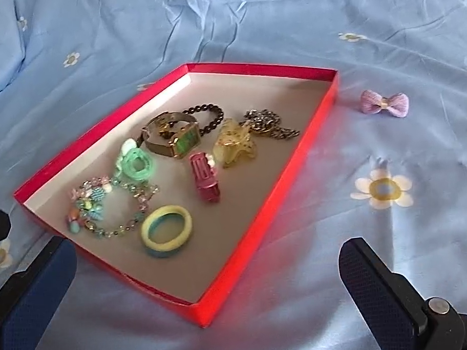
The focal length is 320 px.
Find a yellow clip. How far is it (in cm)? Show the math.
Location: (236, 146)
Opposite edges: (213, 147), (251, 135)
Apparent span = sqrt((251 - 213)^2 + (147 - 135)^2) = 40 px
Physical span: about 3.3 cm
Depth = focal length * physical span / apparent span = 320 * 3.3 / 40 = 26.4 cm
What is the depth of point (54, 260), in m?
0.088
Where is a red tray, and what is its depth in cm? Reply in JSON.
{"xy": [265, 205], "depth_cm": 18.3}
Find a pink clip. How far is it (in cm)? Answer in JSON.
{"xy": [203, 179], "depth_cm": 23.7}
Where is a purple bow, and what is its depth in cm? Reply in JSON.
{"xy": [384, 103], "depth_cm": 25.5}
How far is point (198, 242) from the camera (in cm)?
20.3
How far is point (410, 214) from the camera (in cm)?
17.5
